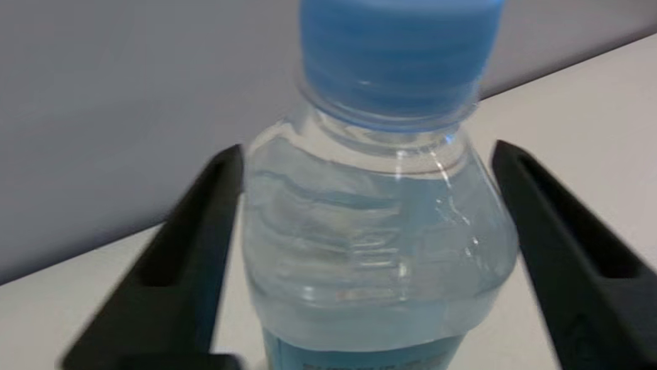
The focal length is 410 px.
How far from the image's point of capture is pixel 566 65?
43.7 centimetres

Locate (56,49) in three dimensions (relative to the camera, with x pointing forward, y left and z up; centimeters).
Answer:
(16.9, 11.3, 5.6)

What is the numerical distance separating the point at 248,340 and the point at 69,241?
11.7 centimetres

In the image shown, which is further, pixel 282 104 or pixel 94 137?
pixel 282 104

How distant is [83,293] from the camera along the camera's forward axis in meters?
0.214

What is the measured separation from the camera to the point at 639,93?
0.400 metres

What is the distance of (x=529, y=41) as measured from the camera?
1.198 feet

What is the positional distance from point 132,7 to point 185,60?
0.034 meters

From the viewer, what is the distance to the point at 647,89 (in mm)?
405

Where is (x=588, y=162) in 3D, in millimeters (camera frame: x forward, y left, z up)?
(311, -205, 18)

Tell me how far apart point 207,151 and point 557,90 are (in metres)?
0.347

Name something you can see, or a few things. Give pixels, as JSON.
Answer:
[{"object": "soda water", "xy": [374, 194]}]

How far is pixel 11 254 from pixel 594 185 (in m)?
0.371

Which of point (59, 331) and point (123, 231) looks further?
point (123, 231)

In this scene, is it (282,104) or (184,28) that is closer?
(184,28)

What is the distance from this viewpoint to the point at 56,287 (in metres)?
0.216

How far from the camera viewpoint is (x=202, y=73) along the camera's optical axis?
21.1cm

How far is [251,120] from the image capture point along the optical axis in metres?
0.247
